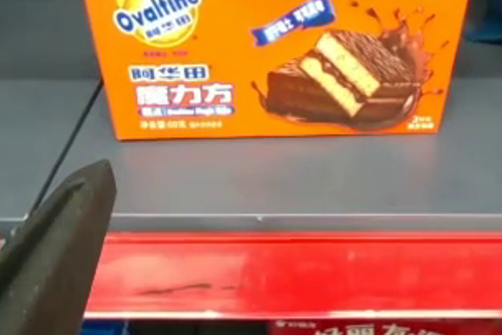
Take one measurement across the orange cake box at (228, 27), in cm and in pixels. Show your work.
Physical size ≈ 20.4 cm
Edges: (91, 30), (460, 24)
Size in the image = √((460 − 91)² + (30 − 24)²) = 369 px
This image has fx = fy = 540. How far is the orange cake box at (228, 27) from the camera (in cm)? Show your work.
Distance from the camera = focal length × physical size ÷ size in the image = 540 × 20.4 ÷ 369 = 29.9 cm
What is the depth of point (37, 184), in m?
0.299
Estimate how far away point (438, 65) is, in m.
0.320
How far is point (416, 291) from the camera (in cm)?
28.1
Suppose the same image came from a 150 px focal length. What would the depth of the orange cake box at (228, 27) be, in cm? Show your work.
Distance from the camera = focal length × physical size ÷ size in the image = 150 × 20.4 ÷ 369 = 8.3 cm
